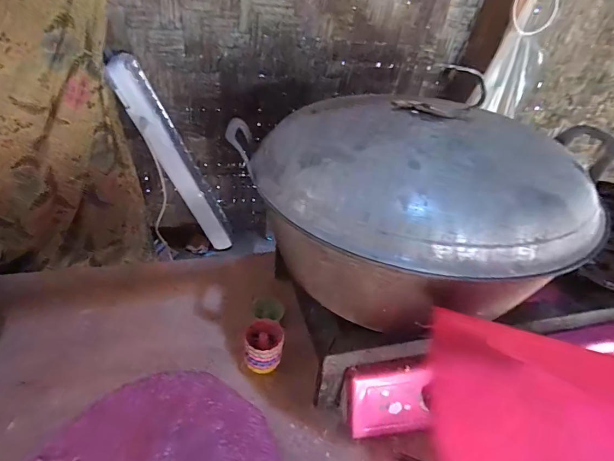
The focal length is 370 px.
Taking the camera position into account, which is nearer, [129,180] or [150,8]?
[150,8]

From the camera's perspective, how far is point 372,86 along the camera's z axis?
0.913 metres

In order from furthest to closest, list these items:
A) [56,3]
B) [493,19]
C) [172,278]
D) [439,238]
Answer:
[493,19]
[172,278]
[56,3]
[439,238]

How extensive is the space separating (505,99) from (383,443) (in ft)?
2.451

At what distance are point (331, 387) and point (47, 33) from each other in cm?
69.4

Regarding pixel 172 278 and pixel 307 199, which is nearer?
pixel 307 199

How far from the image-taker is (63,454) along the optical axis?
46.6 centimetres

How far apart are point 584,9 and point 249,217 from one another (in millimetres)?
959

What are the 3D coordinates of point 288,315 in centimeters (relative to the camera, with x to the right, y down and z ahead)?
(-3.7, 16.2, 69.9)

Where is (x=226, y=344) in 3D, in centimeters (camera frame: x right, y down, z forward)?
(-14.3, 20.2, 63.9)

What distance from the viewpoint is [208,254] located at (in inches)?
37.31

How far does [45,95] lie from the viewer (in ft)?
1.969

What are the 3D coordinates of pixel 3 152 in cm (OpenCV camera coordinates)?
(-55.7, -14.3, 62.5)

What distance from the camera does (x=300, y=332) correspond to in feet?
2.240

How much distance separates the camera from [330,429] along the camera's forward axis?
0.557 m

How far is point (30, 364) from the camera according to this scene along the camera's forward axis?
553 mm

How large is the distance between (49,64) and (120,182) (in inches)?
10.19

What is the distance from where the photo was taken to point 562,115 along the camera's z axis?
1144 millimetres

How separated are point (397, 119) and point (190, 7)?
489mm

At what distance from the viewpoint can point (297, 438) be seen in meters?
0.534

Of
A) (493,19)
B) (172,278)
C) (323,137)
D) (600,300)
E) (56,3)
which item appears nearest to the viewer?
(323,137)

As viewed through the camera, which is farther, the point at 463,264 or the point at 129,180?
the point at 129,180

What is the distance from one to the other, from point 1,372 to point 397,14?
1.010 metres
